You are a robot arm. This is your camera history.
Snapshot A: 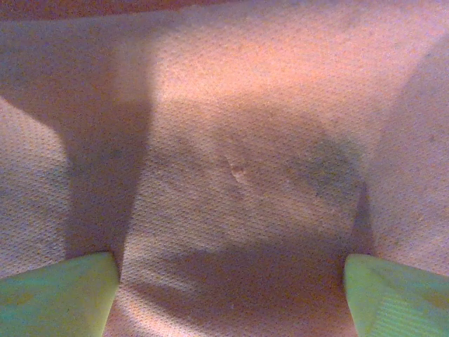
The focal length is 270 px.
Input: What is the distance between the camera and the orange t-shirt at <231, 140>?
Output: 0.089 m.
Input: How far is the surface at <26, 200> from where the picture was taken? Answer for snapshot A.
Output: 0.091 m.
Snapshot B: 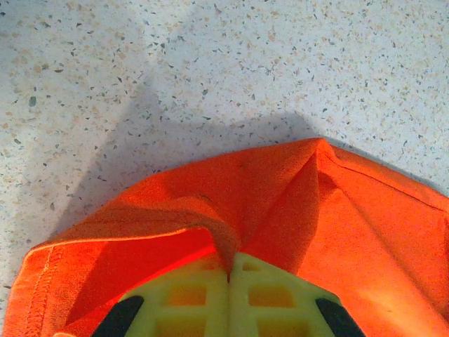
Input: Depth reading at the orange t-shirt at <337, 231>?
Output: 0.199 m.
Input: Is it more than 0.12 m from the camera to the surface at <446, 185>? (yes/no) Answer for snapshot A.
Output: No.
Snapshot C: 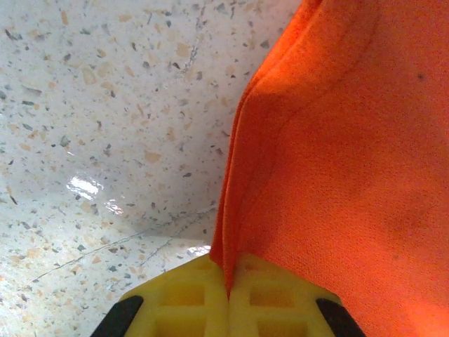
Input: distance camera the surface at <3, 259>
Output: 0.098 m.
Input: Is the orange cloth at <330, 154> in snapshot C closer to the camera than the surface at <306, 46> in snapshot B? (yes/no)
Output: Yes.
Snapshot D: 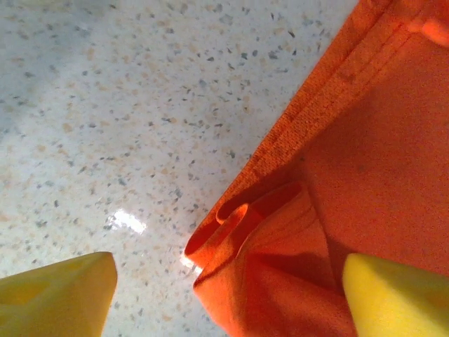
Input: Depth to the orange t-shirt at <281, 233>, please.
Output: 0.112 m.
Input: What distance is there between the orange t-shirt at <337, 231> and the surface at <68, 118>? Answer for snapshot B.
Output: 0.191 m.
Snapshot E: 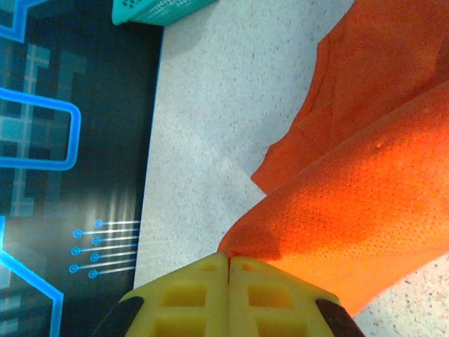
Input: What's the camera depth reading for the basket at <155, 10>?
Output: 0.488 m.
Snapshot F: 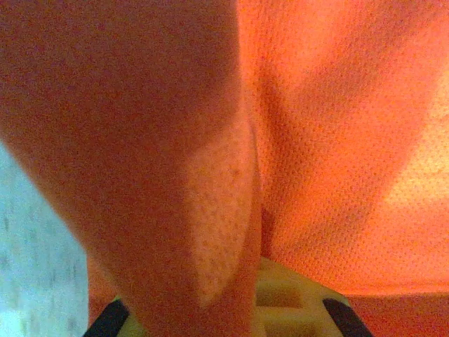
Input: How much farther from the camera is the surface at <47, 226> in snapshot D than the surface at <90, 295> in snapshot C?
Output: 0.035 m.
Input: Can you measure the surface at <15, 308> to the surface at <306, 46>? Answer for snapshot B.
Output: 0.236 m.
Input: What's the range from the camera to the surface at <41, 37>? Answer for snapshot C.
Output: 0.078 m.
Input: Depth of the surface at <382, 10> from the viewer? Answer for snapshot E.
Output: 0.257 m.
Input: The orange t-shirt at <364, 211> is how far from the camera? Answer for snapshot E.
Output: 0.108 m.
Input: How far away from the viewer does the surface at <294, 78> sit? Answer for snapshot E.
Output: 0.352 m.
